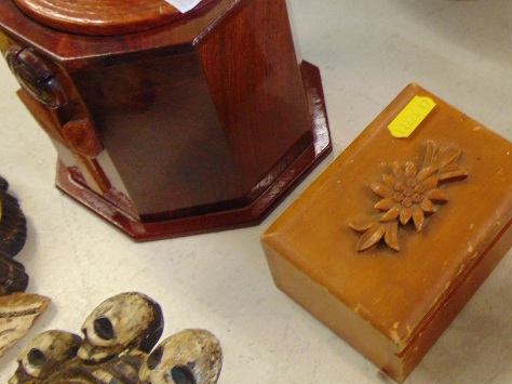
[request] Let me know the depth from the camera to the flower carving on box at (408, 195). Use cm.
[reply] 46.8 centimeters
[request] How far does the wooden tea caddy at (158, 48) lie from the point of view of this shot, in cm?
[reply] 41.5 centimeters
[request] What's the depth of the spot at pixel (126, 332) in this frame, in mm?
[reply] 420 millimeters
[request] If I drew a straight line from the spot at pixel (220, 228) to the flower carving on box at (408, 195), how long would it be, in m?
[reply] 0.126 meters
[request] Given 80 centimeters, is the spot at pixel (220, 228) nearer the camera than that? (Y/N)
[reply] Y
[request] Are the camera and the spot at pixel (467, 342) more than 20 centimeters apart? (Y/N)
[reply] Y
